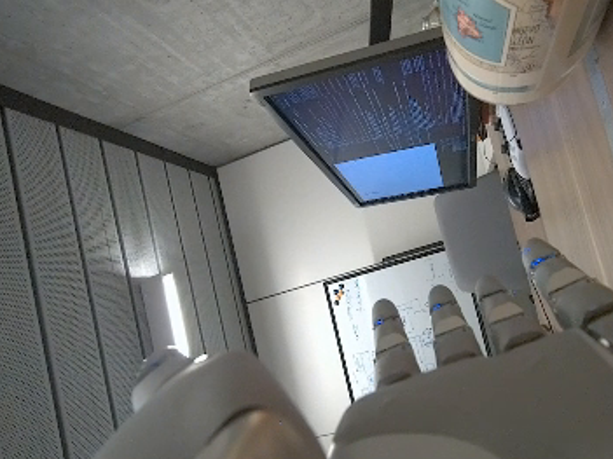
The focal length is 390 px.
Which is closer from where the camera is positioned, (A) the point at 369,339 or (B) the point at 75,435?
(B) the point at 75,435

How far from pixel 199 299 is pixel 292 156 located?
95.1 centimetres

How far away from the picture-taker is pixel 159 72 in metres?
1.692

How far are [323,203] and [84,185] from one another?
115.6cm

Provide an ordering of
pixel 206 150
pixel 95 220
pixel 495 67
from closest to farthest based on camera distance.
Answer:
1. pixel 495 67
2. pixel 95 220
3. pixel 206 150

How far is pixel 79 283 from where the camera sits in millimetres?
1594

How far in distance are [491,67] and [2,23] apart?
159.7 cm

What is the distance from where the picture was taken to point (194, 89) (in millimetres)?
1826

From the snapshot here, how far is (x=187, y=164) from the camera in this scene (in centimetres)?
243.6

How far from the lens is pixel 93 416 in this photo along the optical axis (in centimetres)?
145.1

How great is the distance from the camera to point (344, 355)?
1.963 m

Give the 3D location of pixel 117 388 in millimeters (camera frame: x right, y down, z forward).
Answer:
(-696, 560, 1568)

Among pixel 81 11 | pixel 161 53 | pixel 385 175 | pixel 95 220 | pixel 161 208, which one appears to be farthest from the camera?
pixel 161 208

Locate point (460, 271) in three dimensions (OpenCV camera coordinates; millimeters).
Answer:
(644, 160, 1518)

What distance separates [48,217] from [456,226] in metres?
1.545

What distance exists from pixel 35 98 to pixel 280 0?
1.015 meters

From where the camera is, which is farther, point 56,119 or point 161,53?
point 56,119

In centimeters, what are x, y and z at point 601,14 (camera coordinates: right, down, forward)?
(14.6, -9.8, 17.7)

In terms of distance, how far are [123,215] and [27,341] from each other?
2.117ft

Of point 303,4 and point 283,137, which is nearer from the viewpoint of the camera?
point 303,4

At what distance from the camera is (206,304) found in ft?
7.080

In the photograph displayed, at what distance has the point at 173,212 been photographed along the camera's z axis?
218.3 centimetres

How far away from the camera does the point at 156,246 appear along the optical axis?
199.9 cm
